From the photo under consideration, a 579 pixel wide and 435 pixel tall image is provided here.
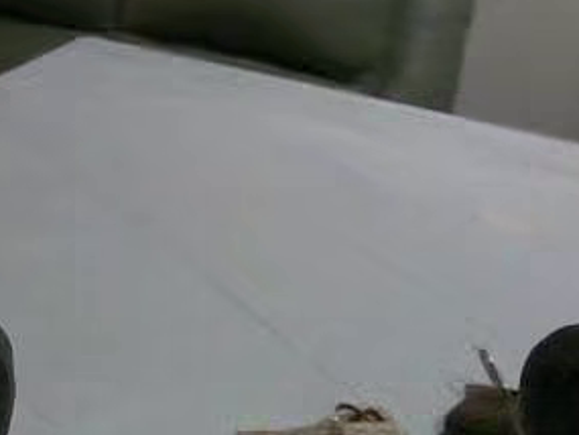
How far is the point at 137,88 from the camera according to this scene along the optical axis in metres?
0.739

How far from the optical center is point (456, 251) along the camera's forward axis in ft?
1.655

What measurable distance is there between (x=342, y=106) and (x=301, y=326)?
53.6 cm

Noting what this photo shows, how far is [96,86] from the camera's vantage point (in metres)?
0.711

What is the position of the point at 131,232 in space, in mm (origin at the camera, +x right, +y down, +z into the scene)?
(-79, 8, 407)

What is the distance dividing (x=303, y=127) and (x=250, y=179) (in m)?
0.204

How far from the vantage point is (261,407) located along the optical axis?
0.281 meters

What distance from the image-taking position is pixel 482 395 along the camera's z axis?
0.991ft

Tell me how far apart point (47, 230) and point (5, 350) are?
0.295 m

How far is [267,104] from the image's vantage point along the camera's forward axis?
800 millimetres

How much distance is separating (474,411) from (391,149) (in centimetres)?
46.6

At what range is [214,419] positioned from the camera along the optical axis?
26.7cm

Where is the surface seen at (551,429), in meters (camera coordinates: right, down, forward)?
(0.030, 0.025, 0.098)

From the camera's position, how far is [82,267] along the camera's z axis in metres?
0.353

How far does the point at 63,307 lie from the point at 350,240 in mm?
202

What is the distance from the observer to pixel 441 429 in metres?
0.296

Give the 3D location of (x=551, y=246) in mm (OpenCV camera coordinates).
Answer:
(171, 21, 562)
